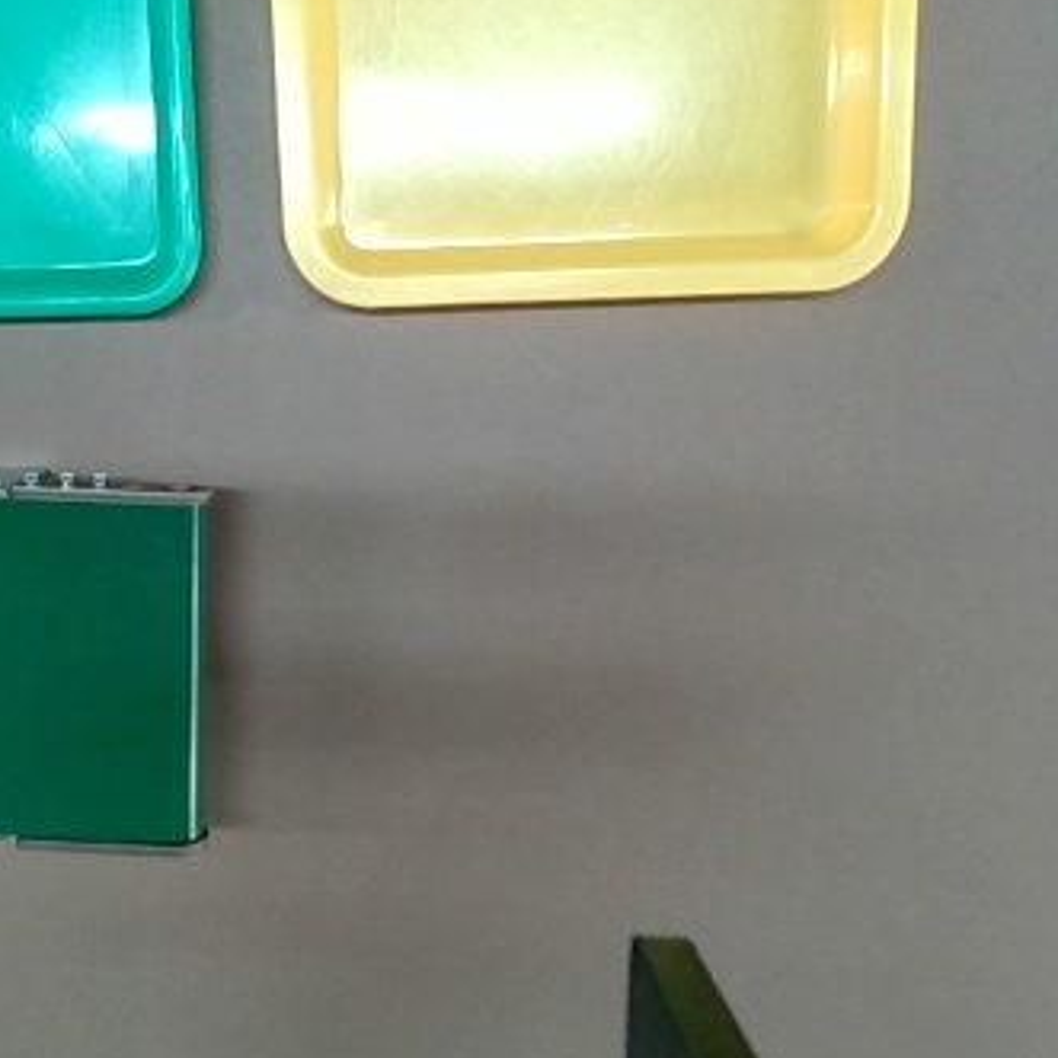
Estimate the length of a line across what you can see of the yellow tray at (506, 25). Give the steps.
Real span ≈ 26.4 cm
Edge pixels: (276, 25), (912, 25)
Apparent span = 912 - 276 = 636 px
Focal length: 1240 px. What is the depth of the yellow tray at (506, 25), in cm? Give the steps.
Depth = focal length × real span / apparent span = 1240 × 26.4 / 636 = 51.5 cm
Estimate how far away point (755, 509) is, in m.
0.569
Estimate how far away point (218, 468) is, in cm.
57.4
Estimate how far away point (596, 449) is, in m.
0.566
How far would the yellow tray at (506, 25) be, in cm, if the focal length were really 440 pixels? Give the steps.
Depth = focal length × real span / apparent span = 440 × 26.4 / 636 = 18.3 cm
